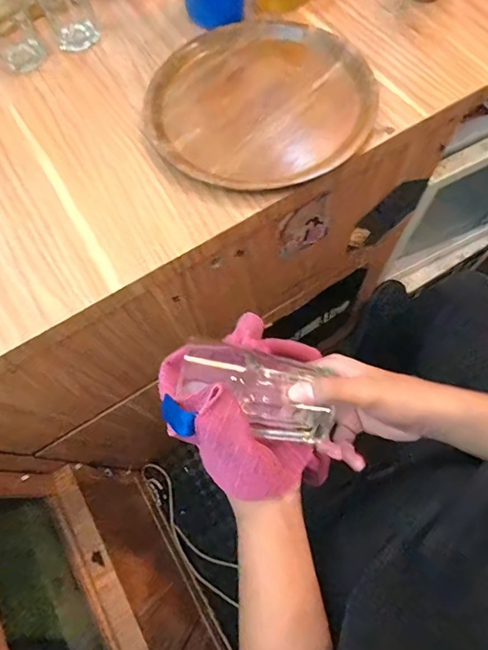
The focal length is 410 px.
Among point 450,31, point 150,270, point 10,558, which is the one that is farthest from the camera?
point 10,558

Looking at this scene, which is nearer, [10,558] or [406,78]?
[406,78]

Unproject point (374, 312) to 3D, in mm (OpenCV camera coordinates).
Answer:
(373, -35, 1171)

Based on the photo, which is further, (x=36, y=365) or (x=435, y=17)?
(x=435, y=17)

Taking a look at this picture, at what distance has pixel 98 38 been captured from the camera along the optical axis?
0.617 metres

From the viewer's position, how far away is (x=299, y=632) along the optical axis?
30.5 cm

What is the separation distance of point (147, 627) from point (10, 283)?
2.241ft

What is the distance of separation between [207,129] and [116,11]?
0.302 meters

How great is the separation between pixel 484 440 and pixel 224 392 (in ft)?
0.735

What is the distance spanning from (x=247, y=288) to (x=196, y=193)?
0.188 meters

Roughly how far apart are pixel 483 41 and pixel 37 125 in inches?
24.37

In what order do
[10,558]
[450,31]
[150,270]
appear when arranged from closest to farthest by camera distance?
[150,270] < [450,31] < [10,558]

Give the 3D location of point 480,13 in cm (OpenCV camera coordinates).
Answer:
(34.2, -44.9, 58.9)

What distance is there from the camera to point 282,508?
345 mm

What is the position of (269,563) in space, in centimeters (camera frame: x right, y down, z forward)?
(2.1, 18.9, 32.5)

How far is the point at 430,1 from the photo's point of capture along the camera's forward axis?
0.601 m

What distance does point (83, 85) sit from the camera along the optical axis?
58.7cm

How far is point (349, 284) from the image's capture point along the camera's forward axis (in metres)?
1.089

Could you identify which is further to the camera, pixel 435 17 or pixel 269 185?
pixel 435 17

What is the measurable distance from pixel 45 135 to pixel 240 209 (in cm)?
29.3

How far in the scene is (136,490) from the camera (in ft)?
3.948

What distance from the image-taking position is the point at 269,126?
1.698 feet

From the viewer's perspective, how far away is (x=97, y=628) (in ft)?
2.374
